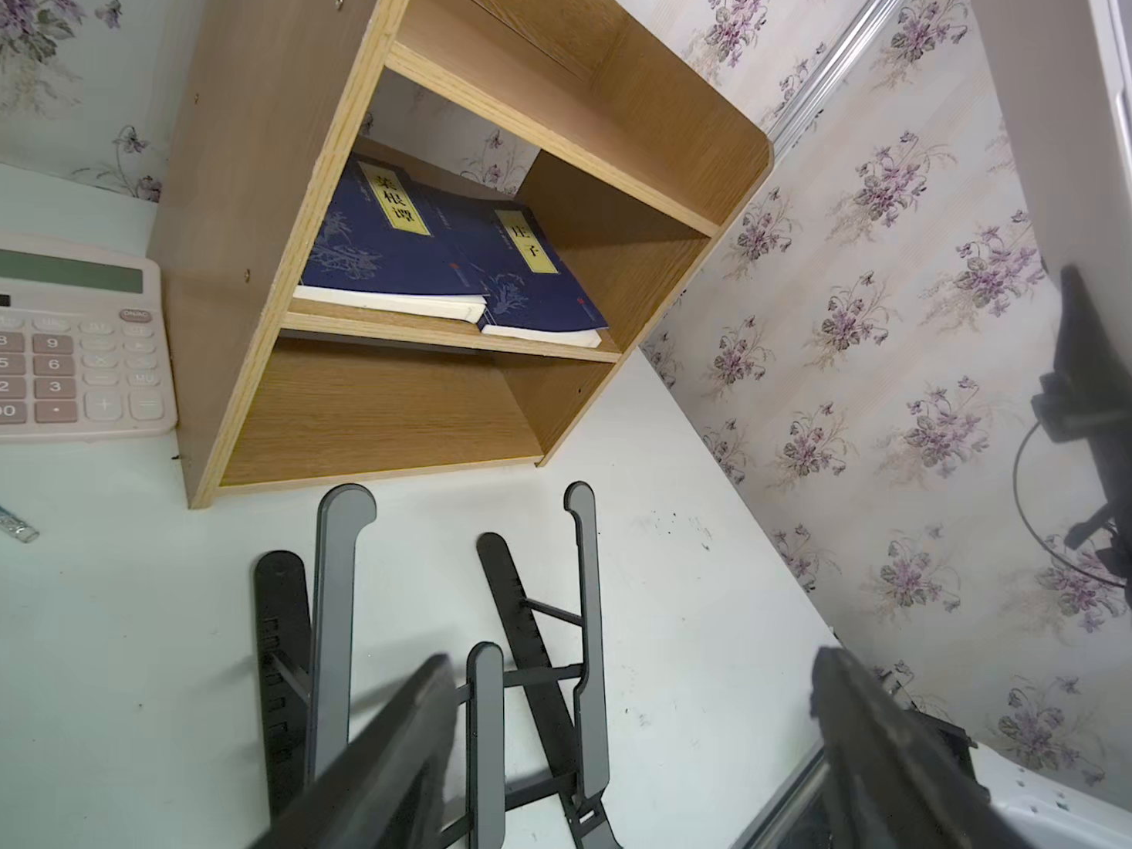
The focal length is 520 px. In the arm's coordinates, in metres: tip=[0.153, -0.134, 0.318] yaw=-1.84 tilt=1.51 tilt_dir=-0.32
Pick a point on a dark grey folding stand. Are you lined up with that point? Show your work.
Dark grey folding stand: at (588, 620)
Going straight down, the gripper lands: below the image
Gap right in the image ≈ 0.124 m
Gap up in the image ≈ 0.192 m
Image right, in the arm's axes = (cos(yaw), sin(yaw)) = (cos(-1.84), sin(-1.84)) = (-0.266, -0.964)
Image up, in the arm's axes = (-sin(yaw), cos(yaw)) = (0.964, -0.266)
Move = gap right × image right + gap up × image up = 0.124 × (-0.266, -0.964) + 0.192 × (0.964, -0.266) = (0.152, -0.171) m
Target = tip + move = (0.153, -0.134) + (0.152, -0.171) = (0.305, -0.305) m
Distance to move = √(0.152² + (-0.171)²) = 0.229 m
Lined up (within 0.02 m)? 0.229 ≥ 0.02, so no
